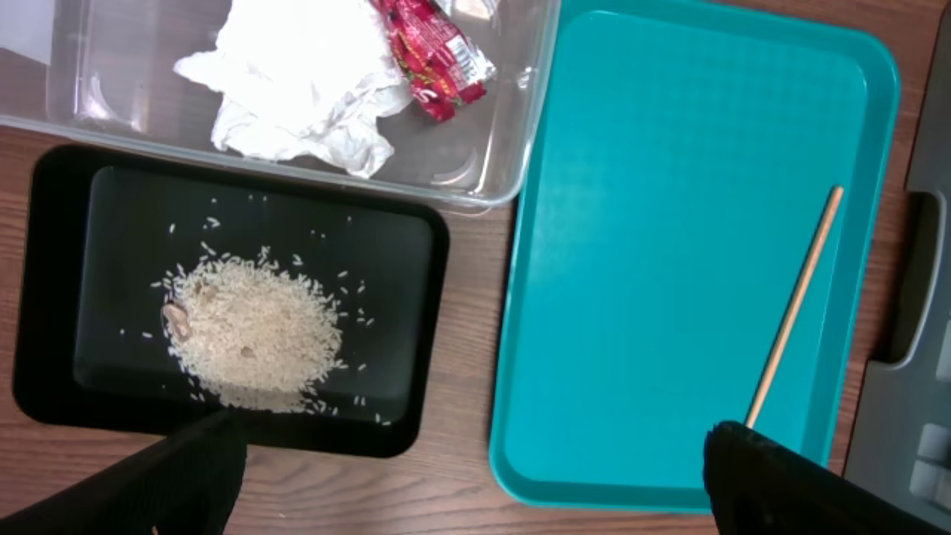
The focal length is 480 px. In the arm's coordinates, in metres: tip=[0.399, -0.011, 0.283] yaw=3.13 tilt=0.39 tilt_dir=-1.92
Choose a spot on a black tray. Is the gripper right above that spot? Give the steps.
Black tray: pixel (100, 378)
Spot straight below the gripper: (426, 281)
Gap right in the picture ~ -0.245 m
Gap up in the picture ~ -0.074 m
Picture right, in the arm's axes = (cos(yaw), sin(yaw)) = (cos(3.13), sin(3.13)) = (-1.000, 0.012)
Picture up, in the arm's axes = (-sin(yaw), cos(yaw)) = (-0.012, -1.000)
Move = gap right * picture right + gap up * picture up = -0.245 * (-1.000, 0.012) + (-0.074) * (-0.012, -1.000) = (0.246, 0.071) m
Goal = tip + move = (0.399, -0.011) + (0.246, 0.071) = (0.645, 0.060) m
Distance to move = sqrt(0.246**2 + 0.071**2) = 0.256 m
Lined up (within 0.02 m)? 0.256 >= 0.02, so no
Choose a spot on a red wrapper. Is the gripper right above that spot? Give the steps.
Red wrapper: pixel (448, 67)
Spot straight below the gripper: (426, 281)
Gap right in the picture ~ 0.013 m
Gap up in the picture ~ 0.154 m
Picture right, in the arm's axes = (cos(yaw), sin(yaw)) = (cos(3.13), sin(3.13)) = (-1.000, 0.012)
Picture up, in the arm's axes = (-sin(yaw), cos(yaw)) = (-0.012, -1.000)
Move = gap right * picture right + gap up * picture up = 0.013 * (-1.000, 0.012) + 0.154 * (-0.012, -1.000) = (-0.015, -0.154) m
Goal = tip + move = (0.399, -0.011) + (-0.015, -0.154) = (0.384, -0.165) m
Distance to move = sqrt((-0.015)**2 + (-0.154)**2) = 0.155 m
Lined up (within 0.02 m)? 0.155 >= 0.02, so no
